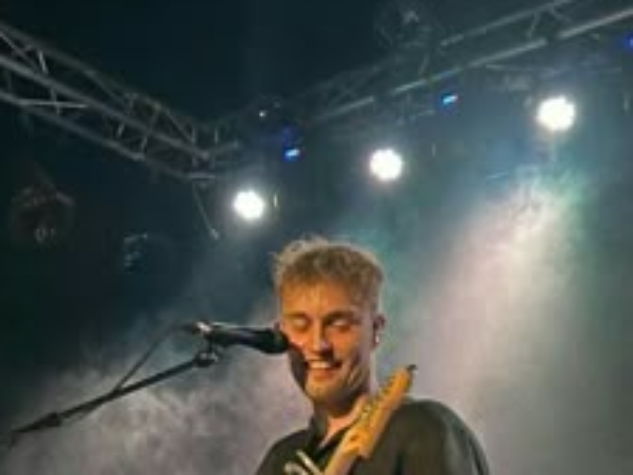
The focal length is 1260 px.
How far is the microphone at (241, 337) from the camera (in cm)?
301.3
